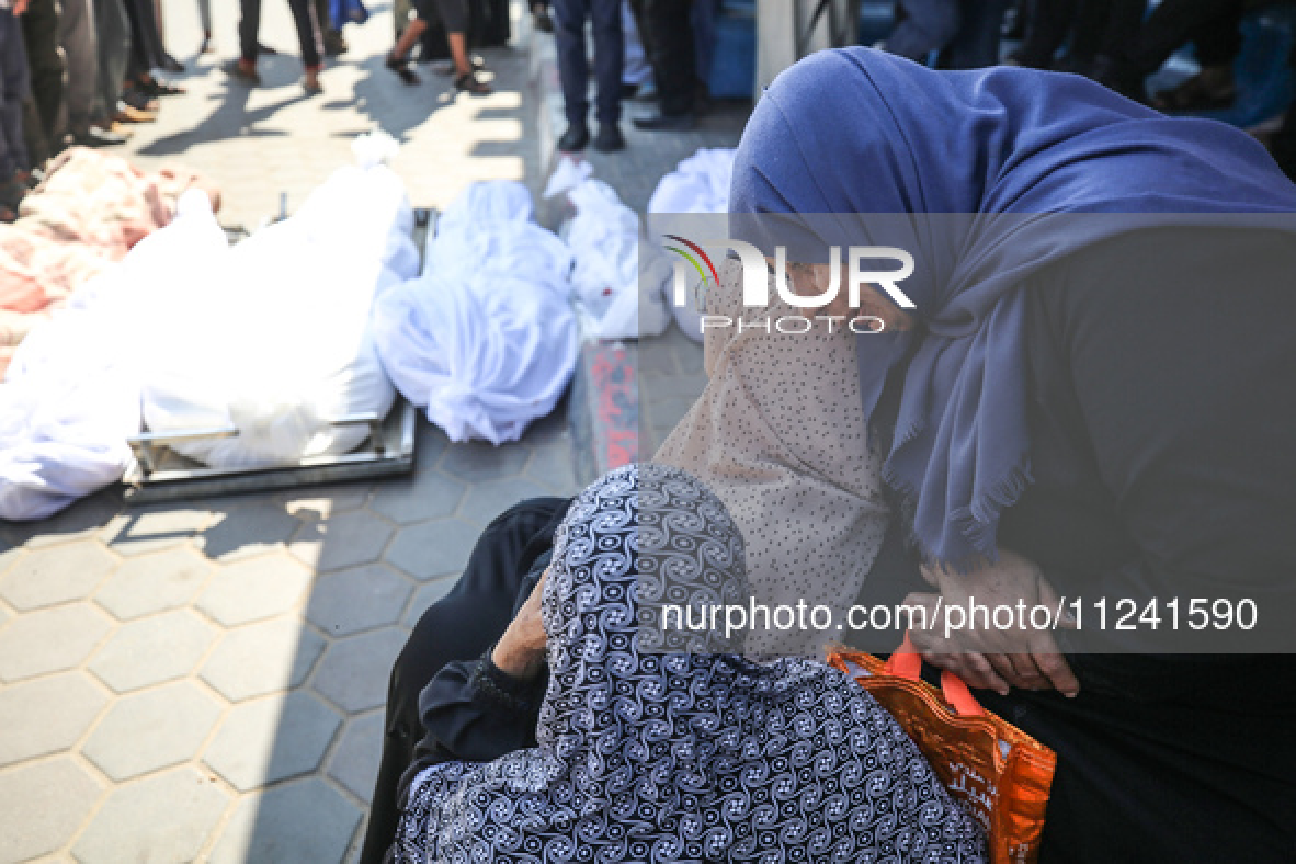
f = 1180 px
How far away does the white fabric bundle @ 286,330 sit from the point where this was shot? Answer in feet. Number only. 7.5
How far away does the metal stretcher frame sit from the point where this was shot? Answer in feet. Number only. 7.4
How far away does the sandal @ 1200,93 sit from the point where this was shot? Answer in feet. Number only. 10.2
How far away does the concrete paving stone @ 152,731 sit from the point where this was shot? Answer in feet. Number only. 6.0
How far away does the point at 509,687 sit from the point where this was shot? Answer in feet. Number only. 4.3
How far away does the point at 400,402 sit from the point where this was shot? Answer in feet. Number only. 8.1
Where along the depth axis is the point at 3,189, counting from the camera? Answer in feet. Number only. 10.3
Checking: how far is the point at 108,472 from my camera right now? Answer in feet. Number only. 7.3
